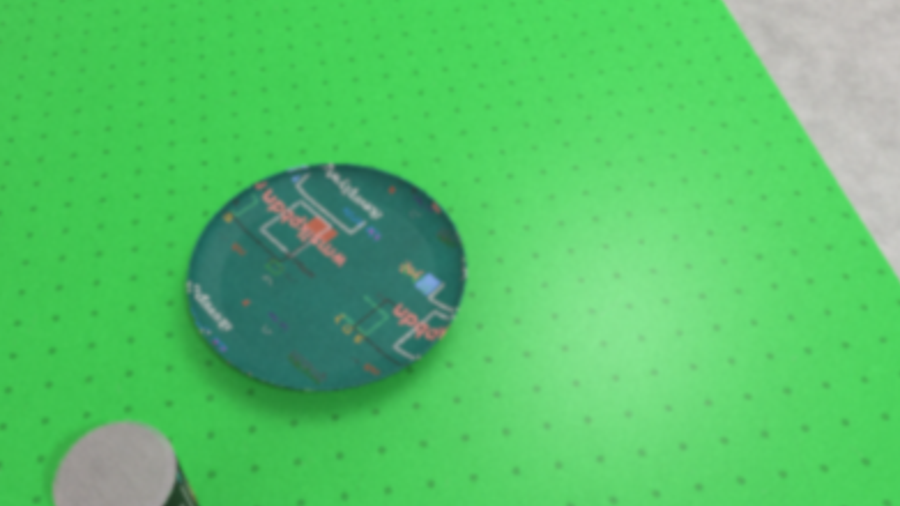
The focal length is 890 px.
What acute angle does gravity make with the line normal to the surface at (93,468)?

About 0°

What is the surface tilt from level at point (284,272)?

About 0°

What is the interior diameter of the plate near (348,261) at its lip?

About 8.4 in

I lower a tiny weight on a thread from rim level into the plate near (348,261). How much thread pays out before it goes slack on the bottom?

About 0.6 in

